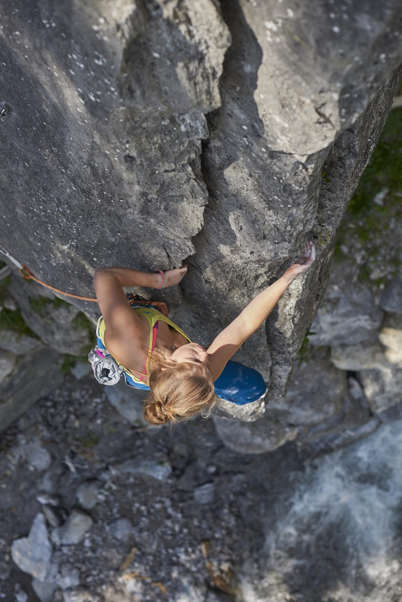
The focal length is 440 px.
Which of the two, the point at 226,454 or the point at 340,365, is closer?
the point at 340,365

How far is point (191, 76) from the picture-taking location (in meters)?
2.19

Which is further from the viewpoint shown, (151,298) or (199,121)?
(151,298)

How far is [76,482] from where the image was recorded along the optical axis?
25.8 feet

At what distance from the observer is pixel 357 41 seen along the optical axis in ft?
5.95

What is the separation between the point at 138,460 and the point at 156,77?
6942mm

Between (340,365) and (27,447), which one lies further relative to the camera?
(27,447)

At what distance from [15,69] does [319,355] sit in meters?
5.30

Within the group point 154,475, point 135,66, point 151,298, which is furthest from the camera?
point 154,475

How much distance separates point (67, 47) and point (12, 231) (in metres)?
1.99

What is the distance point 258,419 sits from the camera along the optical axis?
7.08 m

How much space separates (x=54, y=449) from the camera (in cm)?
786

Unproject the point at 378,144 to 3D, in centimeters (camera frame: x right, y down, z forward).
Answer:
(225, -199, 563)

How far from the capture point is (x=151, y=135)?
8.29 feet

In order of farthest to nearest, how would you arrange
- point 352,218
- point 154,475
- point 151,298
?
point 154,475 → point 352,218 → point 151,298

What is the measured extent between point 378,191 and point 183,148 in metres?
3.94

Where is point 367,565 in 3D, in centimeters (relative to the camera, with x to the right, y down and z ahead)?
(260, 414, 694)

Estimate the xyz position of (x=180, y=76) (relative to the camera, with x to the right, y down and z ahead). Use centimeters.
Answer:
(-10, -110, 218)

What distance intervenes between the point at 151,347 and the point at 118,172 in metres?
1.17

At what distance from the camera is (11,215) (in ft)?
12.0

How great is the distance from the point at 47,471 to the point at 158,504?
2.05 meters

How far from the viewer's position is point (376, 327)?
604 centimetres

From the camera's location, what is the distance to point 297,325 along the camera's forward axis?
12.8ft
